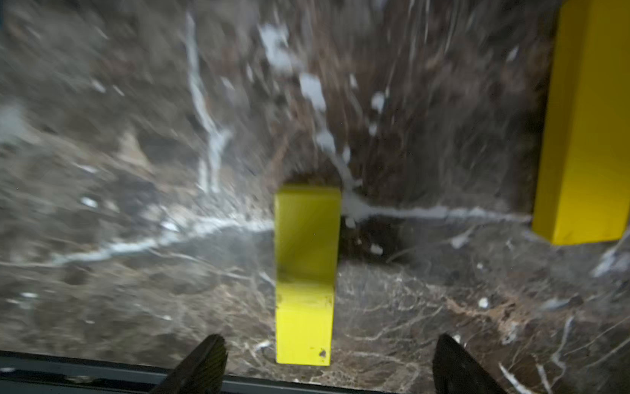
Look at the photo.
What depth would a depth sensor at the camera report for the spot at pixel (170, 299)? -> Its depth is about 14.7 cm.
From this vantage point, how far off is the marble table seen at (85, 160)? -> I'd estimate 12.5 cm.
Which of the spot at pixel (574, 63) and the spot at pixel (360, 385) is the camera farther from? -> The spot at pixel (360, 385), it's more distant.
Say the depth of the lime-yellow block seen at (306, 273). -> It's about 11.9 cm away.
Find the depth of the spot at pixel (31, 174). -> Approximately 12.9 cm.
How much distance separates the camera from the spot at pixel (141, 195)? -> Its depth is about 12.9 cm.
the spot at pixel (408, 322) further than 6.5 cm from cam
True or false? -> True.
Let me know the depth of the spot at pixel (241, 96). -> Maybe 11.2 cm.
